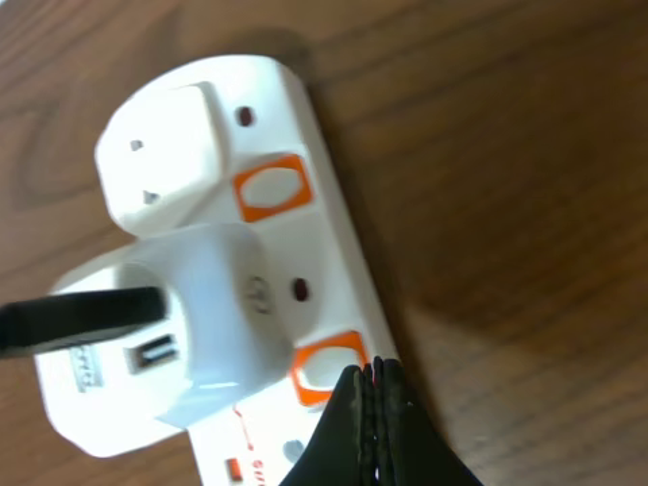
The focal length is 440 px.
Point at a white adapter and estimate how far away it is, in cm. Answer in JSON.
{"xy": [222, 191], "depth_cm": 13.2}
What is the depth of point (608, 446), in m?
0.117
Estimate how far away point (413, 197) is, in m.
0.138
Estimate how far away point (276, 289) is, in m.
0.115
